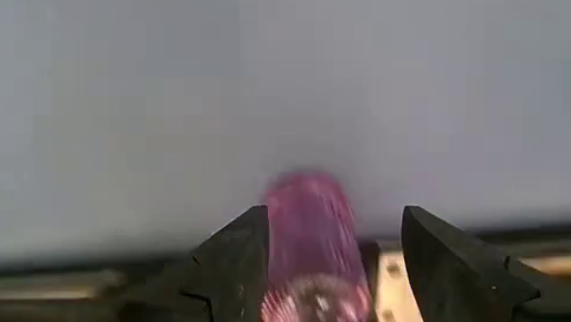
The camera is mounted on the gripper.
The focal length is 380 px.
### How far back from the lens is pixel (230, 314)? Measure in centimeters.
6.9

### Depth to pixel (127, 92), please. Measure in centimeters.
23.5

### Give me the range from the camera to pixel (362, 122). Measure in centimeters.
24.4

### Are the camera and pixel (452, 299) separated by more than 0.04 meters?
Yes.

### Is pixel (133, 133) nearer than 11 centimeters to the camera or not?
No.

